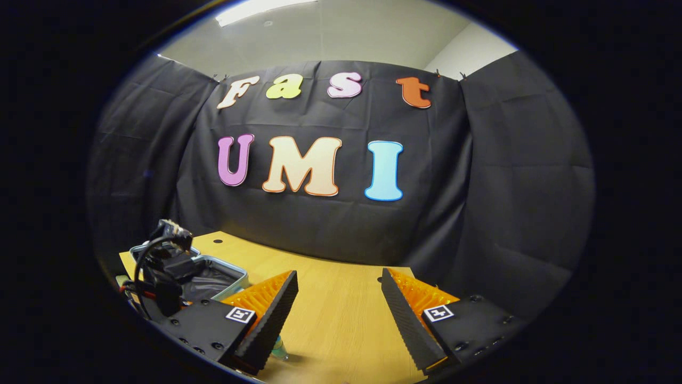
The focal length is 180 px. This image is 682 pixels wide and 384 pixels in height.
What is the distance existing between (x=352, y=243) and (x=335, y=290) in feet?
0.937

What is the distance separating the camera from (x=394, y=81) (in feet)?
2.403

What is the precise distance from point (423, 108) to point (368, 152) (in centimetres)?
43.8

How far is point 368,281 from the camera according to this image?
0.604 m

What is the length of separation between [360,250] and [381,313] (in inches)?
15.15

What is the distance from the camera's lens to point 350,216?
756 mm

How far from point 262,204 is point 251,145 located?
1.183ft

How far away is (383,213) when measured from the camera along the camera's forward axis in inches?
29.09

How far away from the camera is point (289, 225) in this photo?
30.98 inches

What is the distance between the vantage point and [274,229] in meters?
0.795

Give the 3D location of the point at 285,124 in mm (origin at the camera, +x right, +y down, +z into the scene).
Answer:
(-286, -423, 777)

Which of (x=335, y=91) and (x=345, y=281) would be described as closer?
(x=345, y=281)

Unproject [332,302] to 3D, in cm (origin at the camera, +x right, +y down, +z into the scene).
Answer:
(-2.7, 38.6, 45.3)

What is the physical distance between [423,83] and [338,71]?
1.702 feet

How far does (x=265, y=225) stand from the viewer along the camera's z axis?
79.7 centimetres

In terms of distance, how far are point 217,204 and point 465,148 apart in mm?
1430

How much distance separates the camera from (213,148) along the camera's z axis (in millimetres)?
799

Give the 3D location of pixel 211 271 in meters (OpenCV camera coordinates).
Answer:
(-0.467, 0.304, 0.420)

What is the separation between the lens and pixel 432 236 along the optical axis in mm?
754

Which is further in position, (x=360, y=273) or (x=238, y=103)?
(x=238, y=103)
